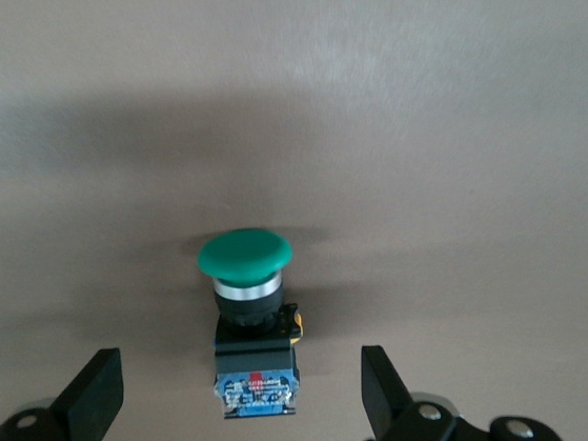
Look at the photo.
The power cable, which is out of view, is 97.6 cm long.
[request] Where do I need to move, side to side and up and down, to be pointing at the button at (246,257)?
[reply] Needs 2 mm to the right and 38 mm up to point at the button at (246,257).
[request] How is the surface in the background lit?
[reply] It is unevenly lit, with soft, dark shadows on the left and around the middle.
[request] Question for the scene: gripper goes 18 mm ahead in its facing direction — is the button at (246,257) still beyond it? Yes or no?
[reply] No
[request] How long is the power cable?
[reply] The power cable is 97.6 cm long.
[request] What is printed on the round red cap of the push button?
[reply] The cap is green, not red, and nothing is printed on it.
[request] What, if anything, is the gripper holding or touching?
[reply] The gripper isn't holding or touching anything.
